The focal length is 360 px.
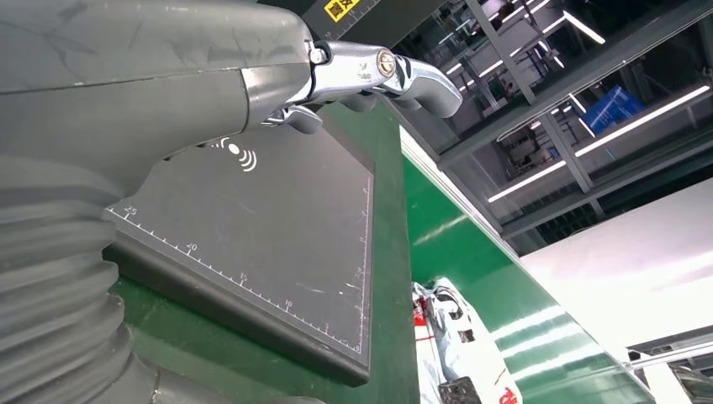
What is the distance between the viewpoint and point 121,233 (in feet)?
0.761
